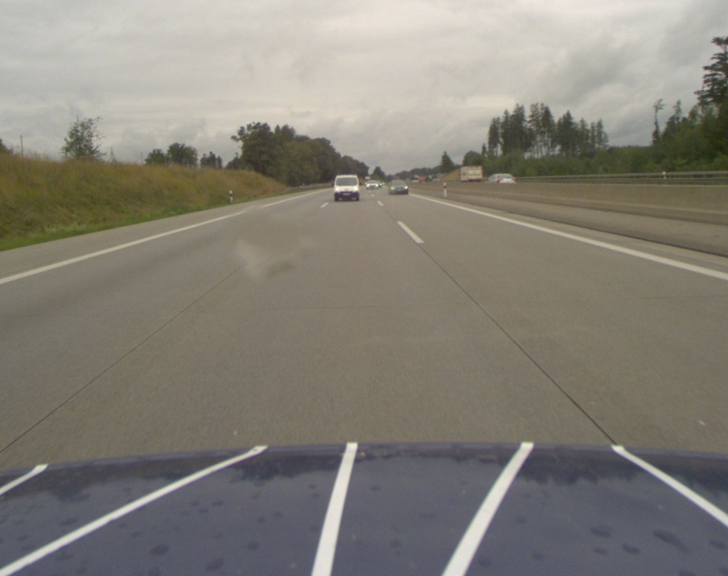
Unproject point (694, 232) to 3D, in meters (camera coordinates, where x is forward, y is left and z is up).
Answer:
(12.30, -7.72, 1.34)

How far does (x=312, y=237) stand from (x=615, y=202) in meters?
10.2

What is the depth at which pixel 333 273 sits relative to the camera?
9349mm

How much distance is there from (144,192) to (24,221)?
14.3 m

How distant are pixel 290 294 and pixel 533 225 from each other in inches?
423

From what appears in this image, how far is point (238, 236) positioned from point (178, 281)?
23.5ft

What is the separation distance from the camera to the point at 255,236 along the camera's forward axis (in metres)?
15.4

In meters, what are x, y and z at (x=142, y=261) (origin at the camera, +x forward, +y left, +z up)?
(11.36, 4.88, 0.61)

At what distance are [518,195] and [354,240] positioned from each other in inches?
651

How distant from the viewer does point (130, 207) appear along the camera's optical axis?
2950cm

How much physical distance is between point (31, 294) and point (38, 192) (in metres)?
18.1

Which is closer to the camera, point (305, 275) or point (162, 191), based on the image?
point (305, 275)

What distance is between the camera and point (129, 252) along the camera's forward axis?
1271cm

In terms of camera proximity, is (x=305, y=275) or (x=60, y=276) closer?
(x=305, y=275)

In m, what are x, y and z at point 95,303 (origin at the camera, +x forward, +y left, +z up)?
(7.48, 3.83, -0.20)

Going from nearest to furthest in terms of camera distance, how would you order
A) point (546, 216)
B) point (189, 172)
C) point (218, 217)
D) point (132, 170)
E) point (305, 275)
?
1. point (305, 275)
2. point (546, 216)
3. point (218, 217)
4. point (132, 170)
5. point (189, 172)

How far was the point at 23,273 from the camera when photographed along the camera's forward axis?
10263mm

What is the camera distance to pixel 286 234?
627 inches

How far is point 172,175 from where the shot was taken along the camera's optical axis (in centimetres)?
4313

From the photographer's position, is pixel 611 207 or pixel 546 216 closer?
pixel 611 207

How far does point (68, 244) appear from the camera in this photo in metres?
14.8

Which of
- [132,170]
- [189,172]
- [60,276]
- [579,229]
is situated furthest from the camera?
[189,172]

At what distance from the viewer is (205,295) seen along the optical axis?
7.83 metres
